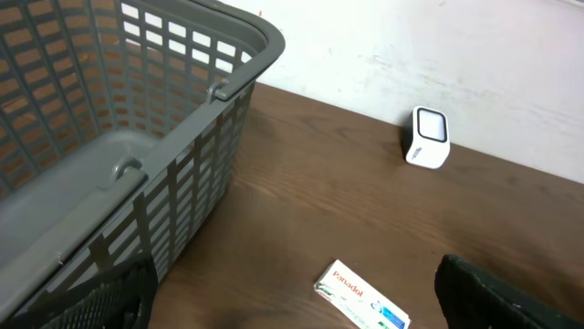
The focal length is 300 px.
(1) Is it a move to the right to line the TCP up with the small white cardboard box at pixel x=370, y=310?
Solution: yes
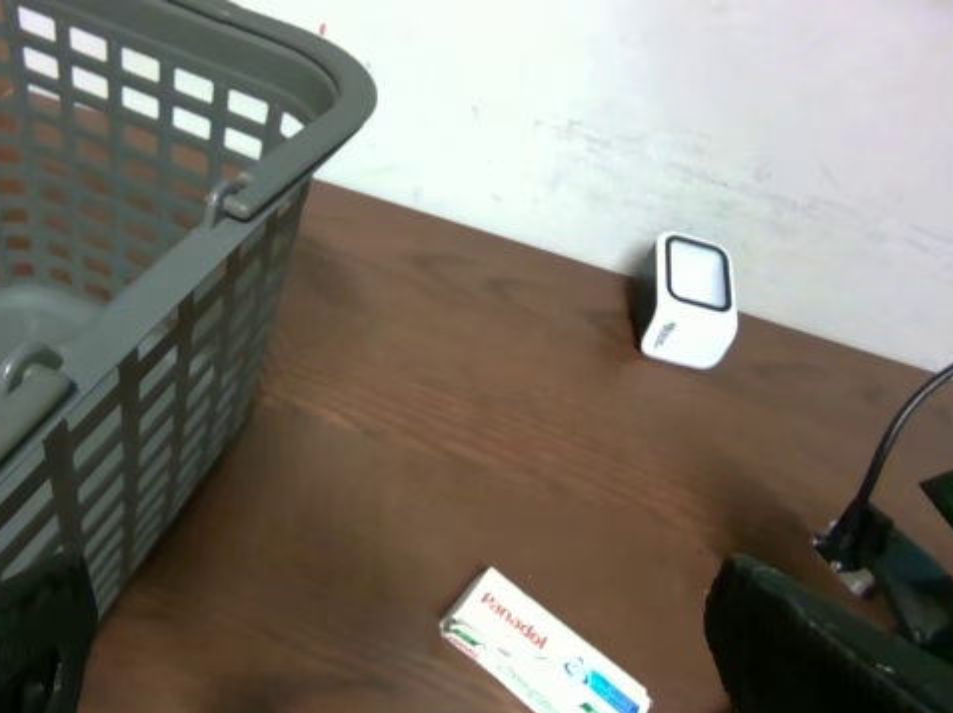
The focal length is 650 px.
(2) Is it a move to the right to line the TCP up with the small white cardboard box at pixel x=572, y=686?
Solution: yes
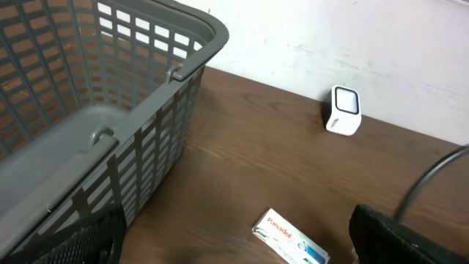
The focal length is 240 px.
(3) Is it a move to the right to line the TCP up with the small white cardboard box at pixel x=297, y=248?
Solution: yes
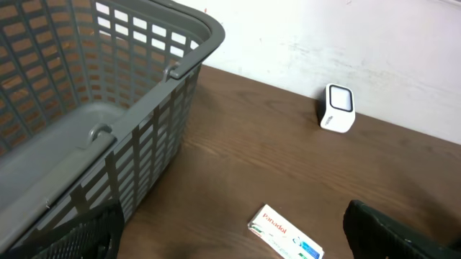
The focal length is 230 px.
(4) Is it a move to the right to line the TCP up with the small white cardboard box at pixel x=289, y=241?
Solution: yes
